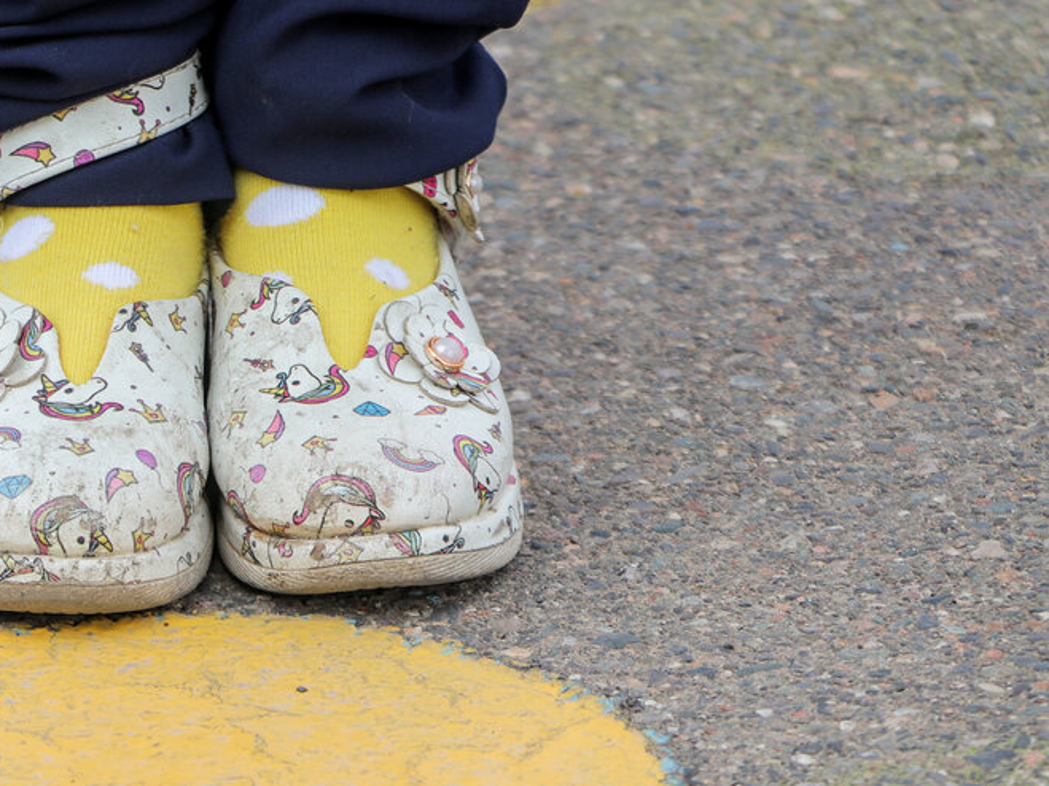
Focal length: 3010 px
**Question:** I'd like the distance from the camera to the unicorn print shoe at (58, 459). [inches]
**Answer:** 28.0 inches

**Question:** I'd like the distance from the camera to the shoe strap at (66, 143). [inches]
**Answer:** 29.1 inches

**Question:** I'd like the distance from the camera to the shoe sole at (64, 592). [inches]
**Answer:** 28.1 inches

**Question:** I'd like the distance from the camera to the yellow sock at (94, 266). [inches]
**Answer:** 29.1 inches

**Question:** I'd like the distance from the camera to the child's shoe at (358, 414). [inches]
**Answer:** 28.5 inches

**Question:** I'd like the distance from the camera to the spot at pixel (121, 94). [inches]
**Answer:** 29.1 inches

**Question:** Estimate the distance that separates the unicorn print shoe at (58, 459) and the yellow sock at (94, 266). [inches]
**Answer:** 2.2 inches

